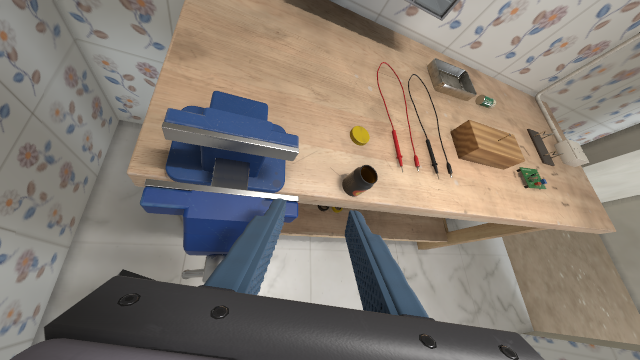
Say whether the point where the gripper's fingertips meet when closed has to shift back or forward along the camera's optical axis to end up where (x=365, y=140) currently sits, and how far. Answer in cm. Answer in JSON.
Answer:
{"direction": "forward", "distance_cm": 29.5}

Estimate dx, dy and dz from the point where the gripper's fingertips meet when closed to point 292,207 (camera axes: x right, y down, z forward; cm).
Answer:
(-2.6, -0.3, 4.5)

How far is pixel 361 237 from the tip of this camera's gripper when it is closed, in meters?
0.06

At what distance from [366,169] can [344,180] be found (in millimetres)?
45

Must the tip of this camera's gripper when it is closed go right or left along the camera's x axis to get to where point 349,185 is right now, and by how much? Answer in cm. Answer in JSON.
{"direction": "right", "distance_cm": 5.7}

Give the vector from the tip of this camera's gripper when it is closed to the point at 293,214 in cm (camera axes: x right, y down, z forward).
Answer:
(-2.5, 0.4, 4.3)

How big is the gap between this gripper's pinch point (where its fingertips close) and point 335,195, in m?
0.23

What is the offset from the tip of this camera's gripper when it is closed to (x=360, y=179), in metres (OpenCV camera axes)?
(0.072, -0.034, 0.190)

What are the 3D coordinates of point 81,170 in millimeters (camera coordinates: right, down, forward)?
(-927, -37, 905)

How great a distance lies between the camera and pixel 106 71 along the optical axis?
0.89 metres

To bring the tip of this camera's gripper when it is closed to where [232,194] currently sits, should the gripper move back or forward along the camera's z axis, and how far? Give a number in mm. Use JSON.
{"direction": "forward", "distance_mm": 26}

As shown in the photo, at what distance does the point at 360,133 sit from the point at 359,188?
15.1cm

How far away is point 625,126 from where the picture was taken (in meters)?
1.33

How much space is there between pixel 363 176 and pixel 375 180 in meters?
0.04

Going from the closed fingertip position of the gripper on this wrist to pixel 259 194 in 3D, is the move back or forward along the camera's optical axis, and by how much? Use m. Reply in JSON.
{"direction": "forward", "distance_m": 0.036}

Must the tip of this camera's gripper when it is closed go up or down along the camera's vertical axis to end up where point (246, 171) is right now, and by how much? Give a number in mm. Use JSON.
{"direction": "up", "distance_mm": 44}

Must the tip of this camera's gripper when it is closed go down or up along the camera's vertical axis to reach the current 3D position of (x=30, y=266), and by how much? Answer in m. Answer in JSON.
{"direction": "down", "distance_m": 0.235}

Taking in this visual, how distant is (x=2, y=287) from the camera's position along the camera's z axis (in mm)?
634

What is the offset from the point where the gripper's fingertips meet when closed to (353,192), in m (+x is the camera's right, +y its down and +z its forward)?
(0.065, -0.010, 0.219)

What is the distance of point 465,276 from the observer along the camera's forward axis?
1666mm
